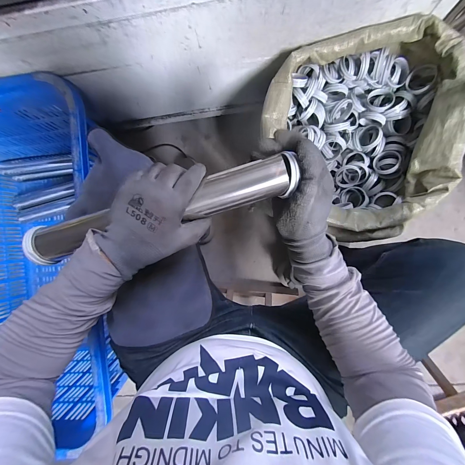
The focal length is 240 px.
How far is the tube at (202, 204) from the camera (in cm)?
34.3
